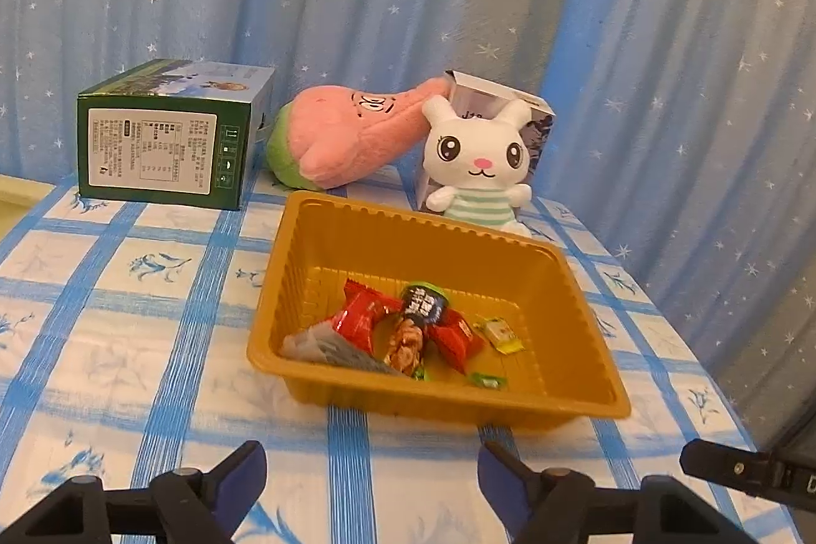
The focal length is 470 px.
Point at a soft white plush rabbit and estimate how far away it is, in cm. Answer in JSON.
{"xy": [477, 161], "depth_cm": 47.7}
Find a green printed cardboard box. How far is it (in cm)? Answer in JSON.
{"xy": [168, 142], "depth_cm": 43.3}
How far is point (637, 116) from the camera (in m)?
0.661
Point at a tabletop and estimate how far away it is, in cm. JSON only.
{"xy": [75, 342], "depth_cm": 30.7}
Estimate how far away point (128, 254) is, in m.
0.396
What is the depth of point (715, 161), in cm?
64.3
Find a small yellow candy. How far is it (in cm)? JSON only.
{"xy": [502, 334], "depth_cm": 41.3}
